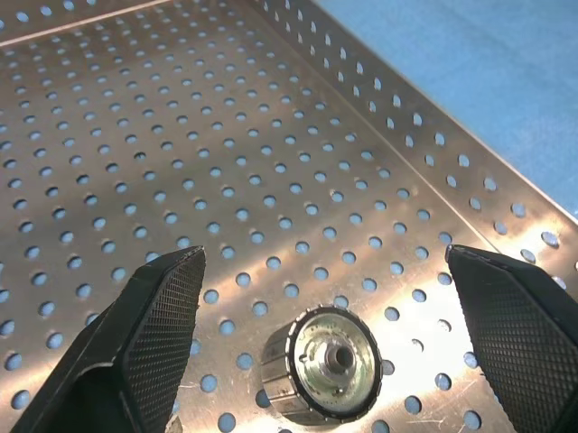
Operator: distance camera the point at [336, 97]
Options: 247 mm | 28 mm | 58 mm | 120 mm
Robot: 247 mm
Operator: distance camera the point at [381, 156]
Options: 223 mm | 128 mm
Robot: 223 mm
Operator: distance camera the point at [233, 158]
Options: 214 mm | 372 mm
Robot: 214 mm
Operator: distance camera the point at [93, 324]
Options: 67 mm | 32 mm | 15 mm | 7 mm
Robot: 67 mm
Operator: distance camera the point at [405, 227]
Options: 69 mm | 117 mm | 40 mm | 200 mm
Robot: 200 mm
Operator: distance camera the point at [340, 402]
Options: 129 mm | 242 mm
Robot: 129 mm
